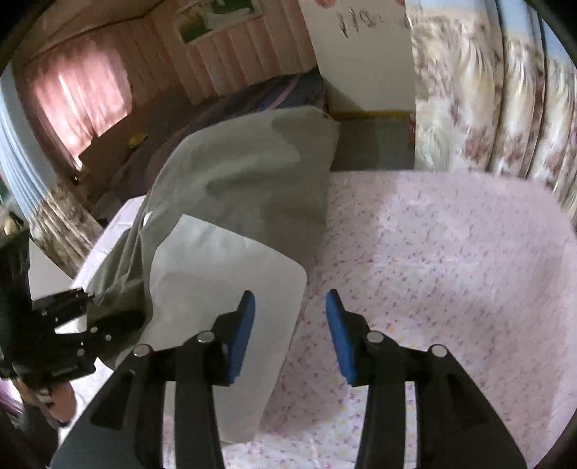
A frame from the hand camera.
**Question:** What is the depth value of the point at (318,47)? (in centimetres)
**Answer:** The point at (318,47) sits about 159.0 cm away.

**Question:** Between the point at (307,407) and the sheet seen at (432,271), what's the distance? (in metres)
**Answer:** About 0.165 m, straight-line.

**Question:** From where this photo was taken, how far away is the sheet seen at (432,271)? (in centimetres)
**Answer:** The camera is 17.8 cm from the sheet seen at (432,271).

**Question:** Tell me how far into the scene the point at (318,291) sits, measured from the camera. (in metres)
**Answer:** I'd say 0.204 m.

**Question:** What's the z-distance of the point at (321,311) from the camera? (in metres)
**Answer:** 0.191 m, roughly.

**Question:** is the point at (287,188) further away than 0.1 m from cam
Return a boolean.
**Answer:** true

